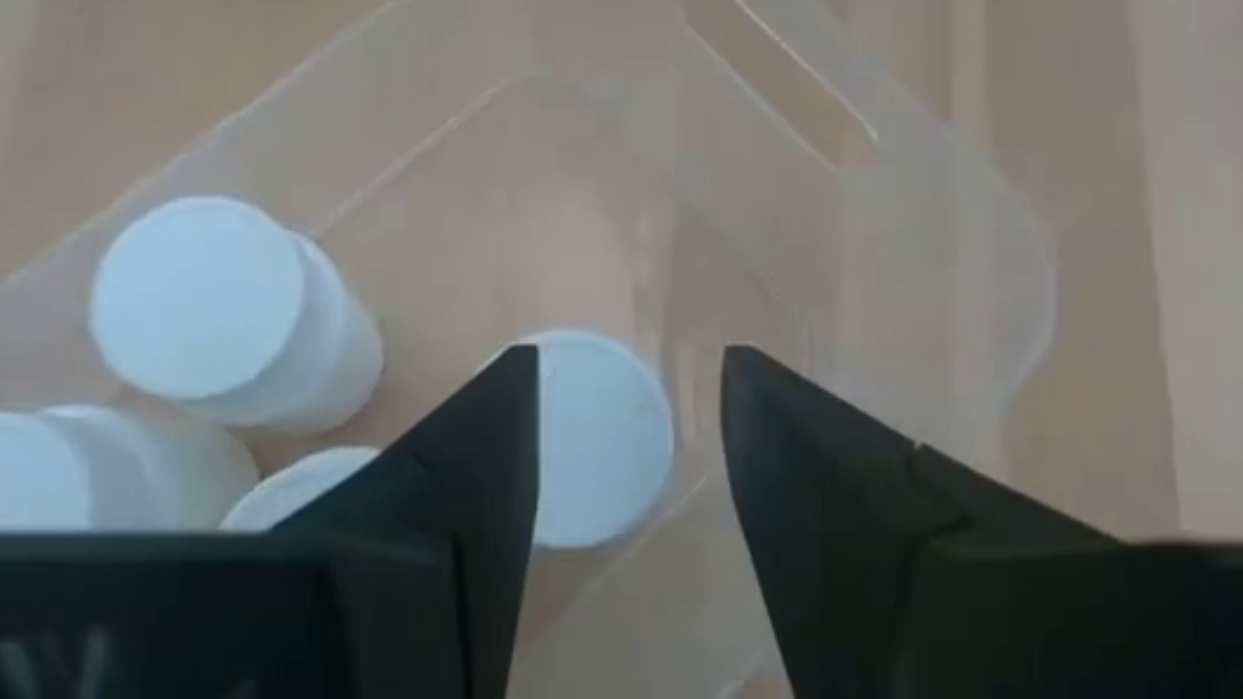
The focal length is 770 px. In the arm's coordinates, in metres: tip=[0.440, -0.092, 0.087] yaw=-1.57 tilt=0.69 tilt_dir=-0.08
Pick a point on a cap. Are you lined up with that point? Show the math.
Cap: at (203, 276)
Spot straight below the gripper: (609, 426)
Error right in the picture: about -0.070 m
Error up in the picture: about 0.024 m
Picture right, in the arm's axes = (cos(yaw), sin(yaw)) = (cos(-1.57), sin(-1.57)) = (0.001, -1.000)
Picture up, in the arm's axes = (-sin(yaw), cos(yaw)) = (1.000, 0.001)
Move = error right * picture right + error up * picture up = -0.070 * (0.001, -1.000) + 0.024 * (1.000, 0.001) = (0.024, 0.070) m
New position = tip + move = (0.440, -0.092) + (0.024, 0.070) = (0.464, -0.022) m
Length of the move = sqrt(0.024^2 + 0.070^2) = 0.074 m
Lined up (within 0.02 m)? 0.074 >= 0.02, so no
